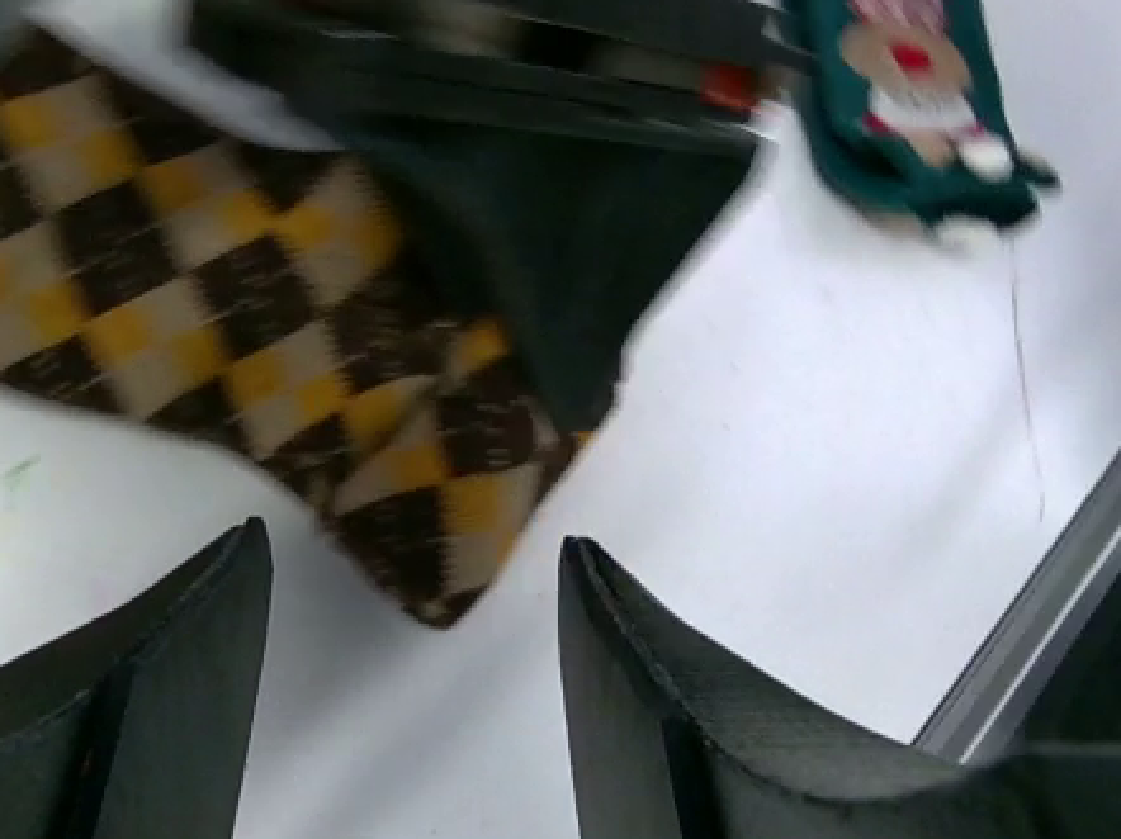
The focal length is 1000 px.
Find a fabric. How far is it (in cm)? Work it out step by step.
Pixel: (36, 226)
Edges: (57, 401), (202, 125)
Apparent span = √((202 − 57)² + (401 − 125)²) = 312 px
Actual span ≈ 7.2 cm
Distance = focal length × actual span / apparent span = 1000 × 7.2 / 312 = 23.1 cm
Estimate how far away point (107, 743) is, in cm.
8.2
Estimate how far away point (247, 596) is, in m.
0.133
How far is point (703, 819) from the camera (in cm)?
6.6
